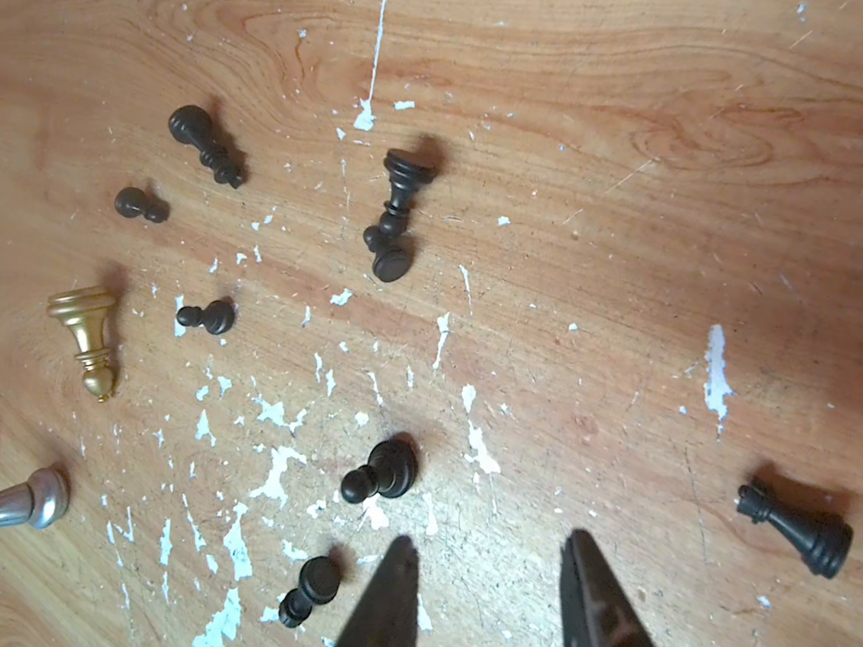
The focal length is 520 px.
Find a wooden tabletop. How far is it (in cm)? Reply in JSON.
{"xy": [808, 178], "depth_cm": 16.6}
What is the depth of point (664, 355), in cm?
17.8
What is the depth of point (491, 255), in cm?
20.6
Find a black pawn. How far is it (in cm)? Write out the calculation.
Pixel: (379, 481)
Edges: (358, 502), (413, 446)
Size in the image = √((413 − 358)² + (502 − 446)²) = 78 px
Physical size ≈ 3.1 cm
Depth = focal length × physical size / size in the image = 520 × 3.1 / 78 = 20.7 cm
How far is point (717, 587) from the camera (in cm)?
16.7
